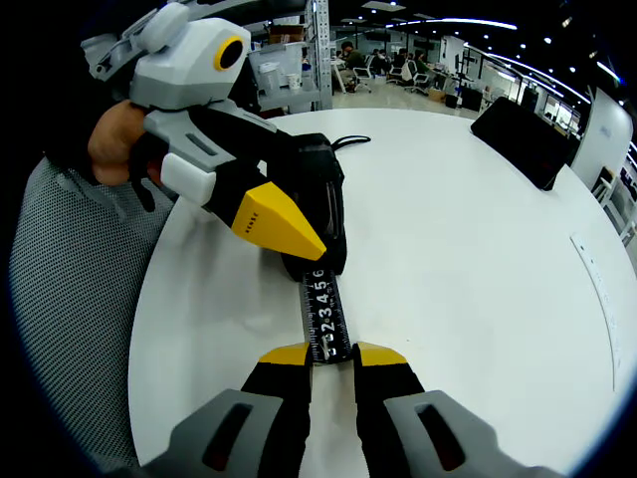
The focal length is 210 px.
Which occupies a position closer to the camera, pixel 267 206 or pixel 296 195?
pixel 267 206

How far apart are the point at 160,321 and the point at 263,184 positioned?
0.154 meters

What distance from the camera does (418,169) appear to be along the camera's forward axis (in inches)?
9.69

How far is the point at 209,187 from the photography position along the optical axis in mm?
85

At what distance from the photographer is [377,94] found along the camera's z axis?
10.558 ft

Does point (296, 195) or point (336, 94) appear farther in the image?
point (336, 94)

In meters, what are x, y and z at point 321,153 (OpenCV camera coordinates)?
(-0.003, -0.053, 0.116)

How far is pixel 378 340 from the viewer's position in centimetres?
12.6

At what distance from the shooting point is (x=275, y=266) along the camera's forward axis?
166 millimetres

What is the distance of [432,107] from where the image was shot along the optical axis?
9.184 ft

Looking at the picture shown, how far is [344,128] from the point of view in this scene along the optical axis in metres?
0.337

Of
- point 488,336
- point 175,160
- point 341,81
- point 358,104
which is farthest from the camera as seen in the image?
point 341,81

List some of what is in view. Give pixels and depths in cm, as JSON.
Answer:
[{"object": "blade", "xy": [325, 312], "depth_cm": 12.2}]

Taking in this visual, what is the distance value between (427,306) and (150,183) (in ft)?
1.124

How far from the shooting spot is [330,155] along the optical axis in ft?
0.387

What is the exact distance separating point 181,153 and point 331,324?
12.2cm

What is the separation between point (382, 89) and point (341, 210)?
4.891m

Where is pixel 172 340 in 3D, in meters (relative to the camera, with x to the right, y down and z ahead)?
(-0.125, 0.078, 0.125)
